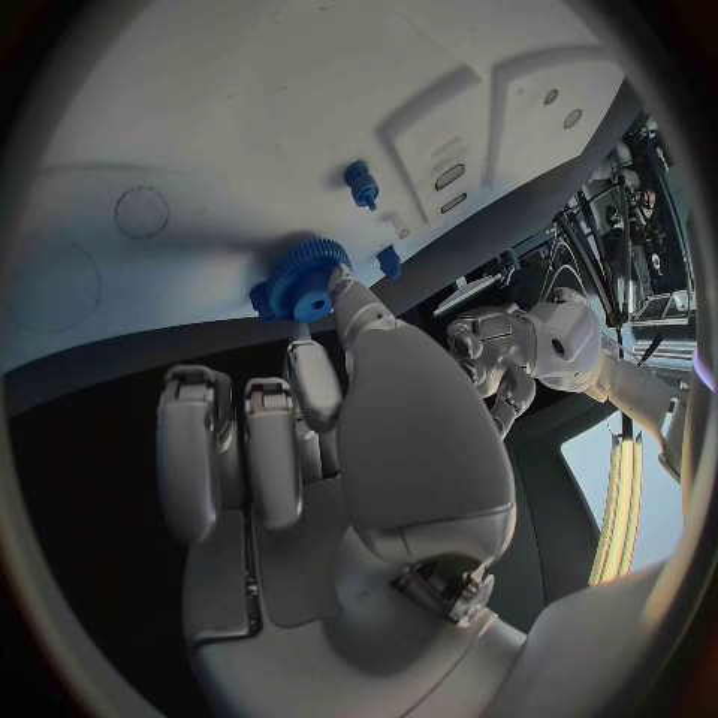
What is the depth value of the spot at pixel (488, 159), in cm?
about 9.9 cm
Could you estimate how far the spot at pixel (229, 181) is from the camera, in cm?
about 6.0 cm
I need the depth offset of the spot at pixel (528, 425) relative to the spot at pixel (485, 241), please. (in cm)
about 183.8 cm
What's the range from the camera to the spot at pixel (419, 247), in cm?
about 21.5 cm
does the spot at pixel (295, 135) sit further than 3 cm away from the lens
yes
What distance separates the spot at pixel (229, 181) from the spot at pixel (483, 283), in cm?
about 162.7 cm
